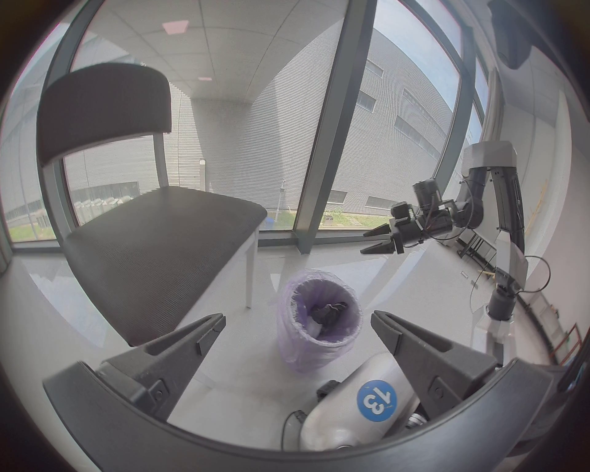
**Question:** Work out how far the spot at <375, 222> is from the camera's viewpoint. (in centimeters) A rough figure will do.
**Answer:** The depth of the spot at <375, 222> is 126 centimeters.

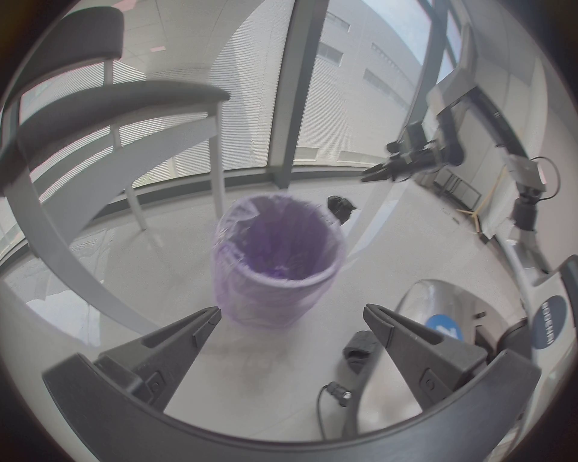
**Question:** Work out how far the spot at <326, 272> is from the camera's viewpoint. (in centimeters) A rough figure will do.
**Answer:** The depth of the spot at <326, 272> is 21 centimeters.

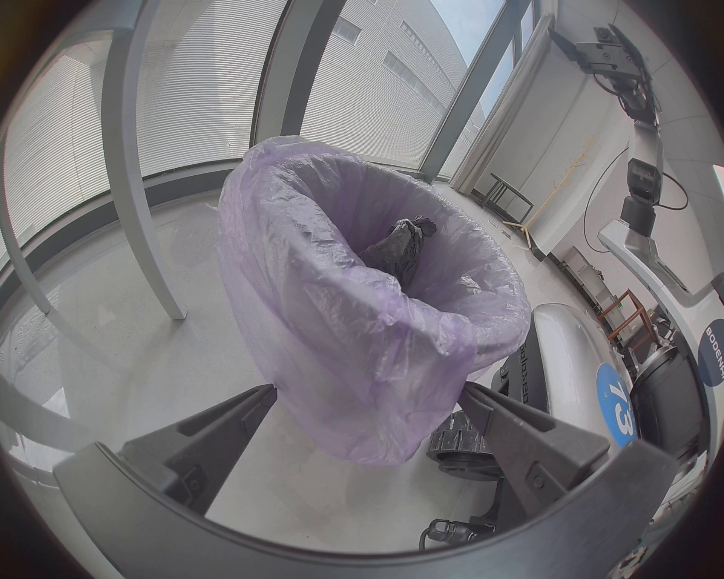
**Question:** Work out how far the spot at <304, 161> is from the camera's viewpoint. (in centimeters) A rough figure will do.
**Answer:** The depth of the spot at <304, 161> is 13 centimeters.

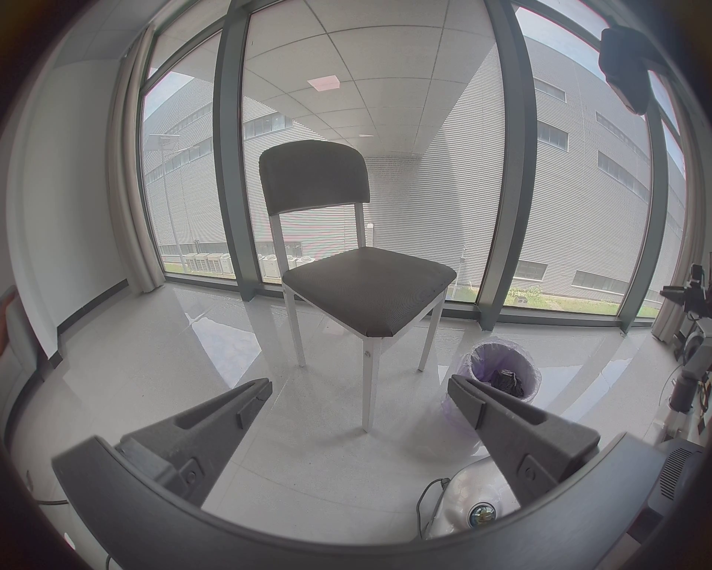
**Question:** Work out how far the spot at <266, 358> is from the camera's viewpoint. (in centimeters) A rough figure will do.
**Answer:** The depth of the spot at <266, 358> is 74 centimeters.

